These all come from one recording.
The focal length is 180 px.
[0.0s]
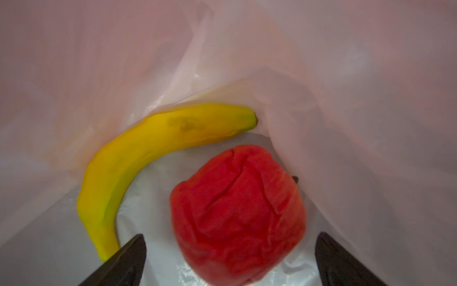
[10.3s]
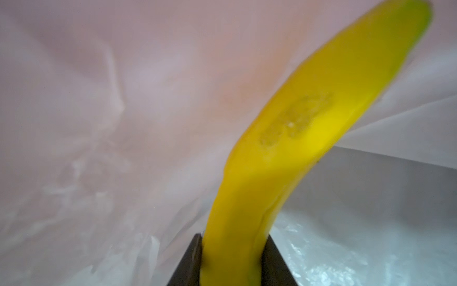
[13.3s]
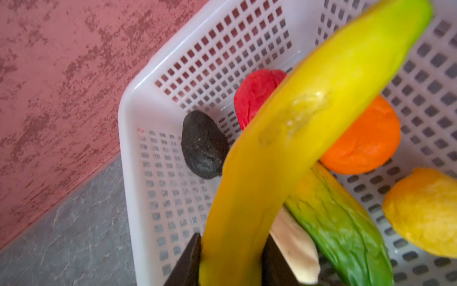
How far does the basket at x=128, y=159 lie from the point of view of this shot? The basket at x=128, y=159 sits about 17.7 cm away.
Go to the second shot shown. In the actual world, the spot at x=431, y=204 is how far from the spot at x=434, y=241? 2.3 cm or so.
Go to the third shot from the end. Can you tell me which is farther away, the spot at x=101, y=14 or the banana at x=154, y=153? I think the spot at x=101, y=14.
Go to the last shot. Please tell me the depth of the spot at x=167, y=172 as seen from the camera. The spot at x=167, y=172 sits about 19.5 cm away.
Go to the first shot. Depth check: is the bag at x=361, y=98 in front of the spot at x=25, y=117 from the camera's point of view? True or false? True
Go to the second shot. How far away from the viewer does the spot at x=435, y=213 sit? I'd say 12.2 cm.
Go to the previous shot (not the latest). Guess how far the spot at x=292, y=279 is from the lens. The camera is 6.4 cm from the spot at x=292, y=279.
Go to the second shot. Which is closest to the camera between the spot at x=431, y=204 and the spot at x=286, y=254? The spot at x=431, y=204.
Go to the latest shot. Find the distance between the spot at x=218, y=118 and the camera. That's 26.4 cm.
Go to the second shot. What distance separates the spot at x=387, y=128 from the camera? It's about 14.0 cm away.
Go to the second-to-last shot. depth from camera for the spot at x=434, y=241 Roughly 12.0 cm.
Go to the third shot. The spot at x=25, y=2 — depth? The camera is 16.9 cm from the spot at x=25, y=2.
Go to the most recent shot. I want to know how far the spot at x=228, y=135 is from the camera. The depth is 25.1 cm.
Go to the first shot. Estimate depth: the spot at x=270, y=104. Somewhere near 15.2 cm.
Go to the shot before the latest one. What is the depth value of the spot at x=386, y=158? That's 13.9 cm.
